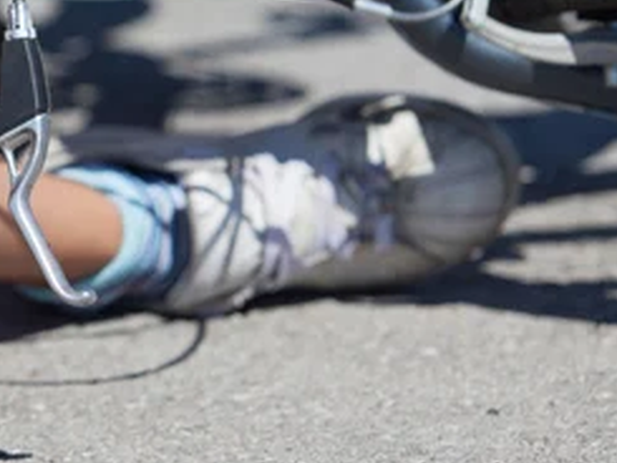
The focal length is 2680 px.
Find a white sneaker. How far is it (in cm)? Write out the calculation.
Location: (323, 197)
Edges: (56, 162), (515, 182)
Span in the image = √((515 − 56)² + (182 − 162)²) = 459 px
True span ≈ 26.8 cm
Distance = focal length × true span ÷ span in the image = 2680 × 26.8 ÷ 459 = 156.5 cm
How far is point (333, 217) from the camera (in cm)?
154.7
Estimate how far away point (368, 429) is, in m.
1.331
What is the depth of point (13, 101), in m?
1.214
